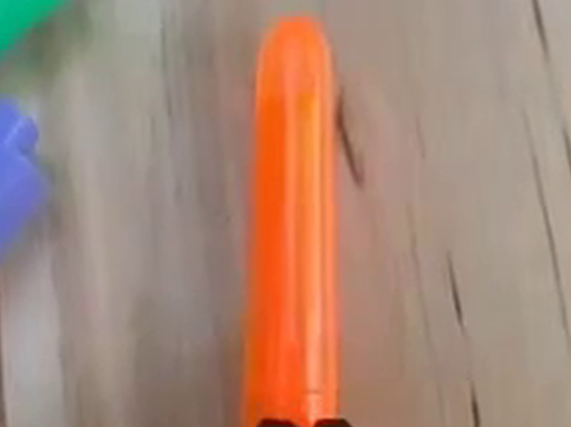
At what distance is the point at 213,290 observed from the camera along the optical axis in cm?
10.8

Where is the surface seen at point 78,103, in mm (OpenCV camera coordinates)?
(-25, -13, 110)

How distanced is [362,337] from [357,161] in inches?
0.86

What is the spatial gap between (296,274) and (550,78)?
0.042 m

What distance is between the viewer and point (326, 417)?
10.3 cm

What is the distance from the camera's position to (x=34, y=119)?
0.354 ft

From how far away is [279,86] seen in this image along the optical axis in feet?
0.356

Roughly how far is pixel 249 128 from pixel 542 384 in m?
0.048

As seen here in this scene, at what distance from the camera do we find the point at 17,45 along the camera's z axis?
0.110 m

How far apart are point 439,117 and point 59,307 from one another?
5.2 centimetres

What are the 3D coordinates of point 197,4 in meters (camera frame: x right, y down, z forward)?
(-0.011, -0.026, 0.114)

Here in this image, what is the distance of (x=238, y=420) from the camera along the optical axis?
4.13 inches

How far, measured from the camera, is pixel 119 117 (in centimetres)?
11.0

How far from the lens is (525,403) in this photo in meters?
0.110

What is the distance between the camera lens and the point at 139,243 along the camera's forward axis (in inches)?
4.24

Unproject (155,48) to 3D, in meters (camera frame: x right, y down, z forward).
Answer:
(-0.016, -0.020, 0.112)
